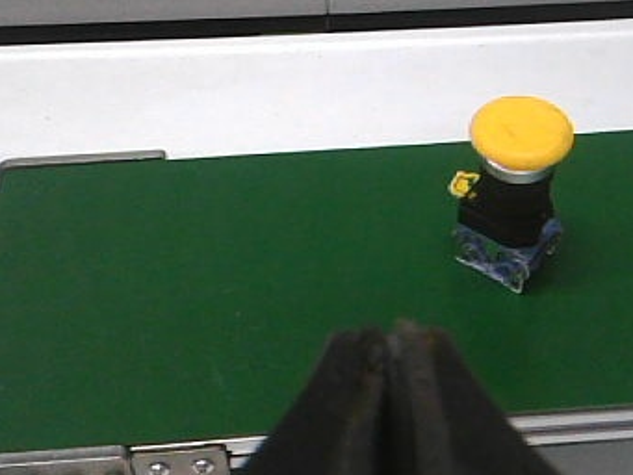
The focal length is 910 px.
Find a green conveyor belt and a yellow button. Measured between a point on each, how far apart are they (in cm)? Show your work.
Green conveyor belt: pixel (156, 301), depth ≈ 36.8 cm
Yellow button: pixel (516, 130), depth ≈ 33.1 cm
Difference in the image plane ≈ 15.5 cm
Depth difference = 36.8 - 33.1 = 3.7 cm
Total distance = √(difference in the image plane² + depth difference²) = √(15.5² + 3.7²) = 15.9 cm
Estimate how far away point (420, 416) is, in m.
0.092
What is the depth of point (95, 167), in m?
0.423
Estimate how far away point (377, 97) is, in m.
0.567
